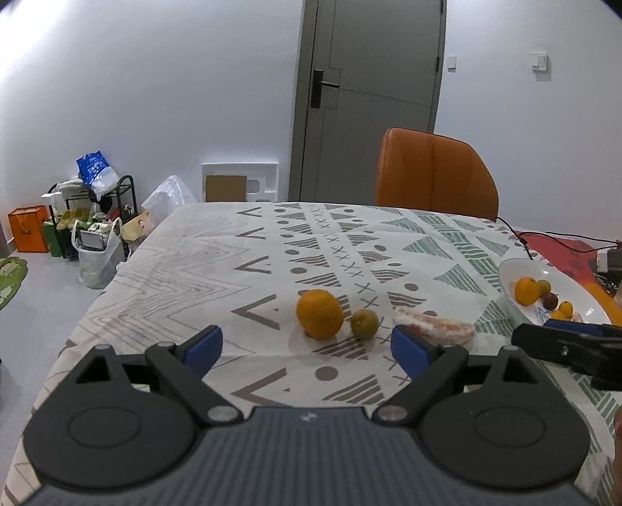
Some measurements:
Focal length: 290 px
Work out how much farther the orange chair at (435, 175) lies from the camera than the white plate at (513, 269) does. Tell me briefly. Around 48.2 centimetres deeper.
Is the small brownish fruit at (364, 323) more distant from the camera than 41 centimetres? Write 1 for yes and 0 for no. 0
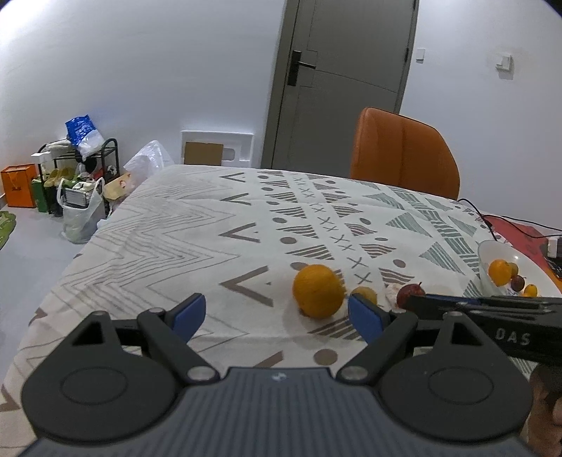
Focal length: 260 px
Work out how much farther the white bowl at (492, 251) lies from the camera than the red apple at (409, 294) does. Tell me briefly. Around 11.0 centimetres deeper.
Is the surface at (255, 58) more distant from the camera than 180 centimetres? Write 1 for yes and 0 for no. 0
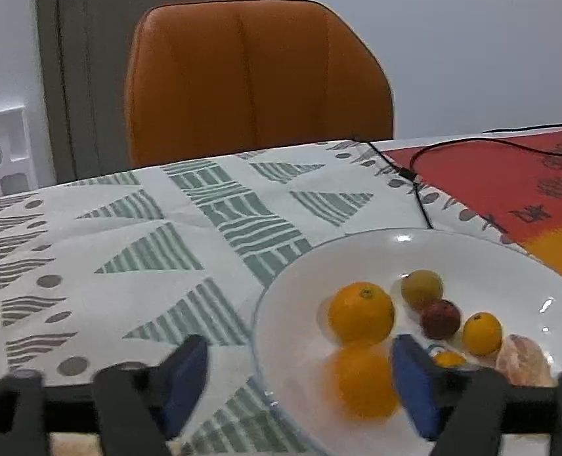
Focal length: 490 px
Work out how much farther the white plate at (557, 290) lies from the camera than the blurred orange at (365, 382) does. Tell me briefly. Around 4.2 centimetres deeper.
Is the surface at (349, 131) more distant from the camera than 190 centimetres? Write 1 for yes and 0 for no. 0
